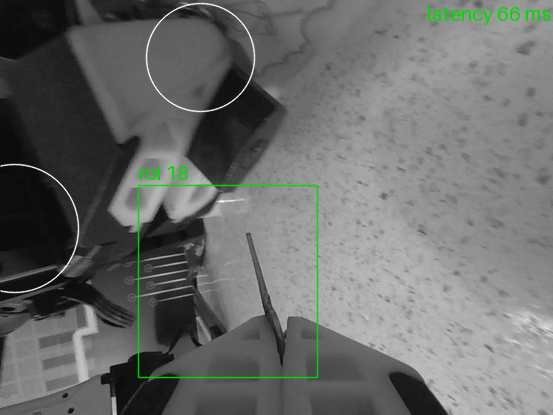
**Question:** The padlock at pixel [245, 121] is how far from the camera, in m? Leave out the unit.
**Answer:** 0.095

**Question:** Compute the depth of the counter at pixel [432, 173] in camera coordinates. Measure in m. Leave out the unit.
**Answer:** 0.120

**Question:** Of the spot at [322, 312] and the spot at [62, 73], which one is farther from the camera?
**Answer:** spot at [322, 312]

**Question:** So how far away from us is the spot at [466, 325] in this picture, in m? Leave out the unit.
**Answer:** 0.115

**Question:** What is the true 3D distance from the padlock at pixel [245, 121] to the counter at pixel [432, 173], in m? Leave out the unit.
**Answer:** 0.070

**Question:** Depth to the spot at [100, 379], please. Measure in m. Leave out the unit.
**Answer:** 0.371

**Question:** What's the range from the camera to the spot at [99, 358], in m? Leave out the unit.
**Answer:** 0.663

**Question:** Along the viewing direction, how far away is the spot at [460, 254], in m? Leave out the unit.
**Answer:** 0.113

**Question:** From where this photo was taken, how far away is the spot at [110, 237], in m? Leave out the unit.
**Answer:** 0.106

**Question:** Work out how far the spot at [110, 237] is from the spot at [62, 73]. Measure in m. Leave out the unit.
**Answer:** 0.048

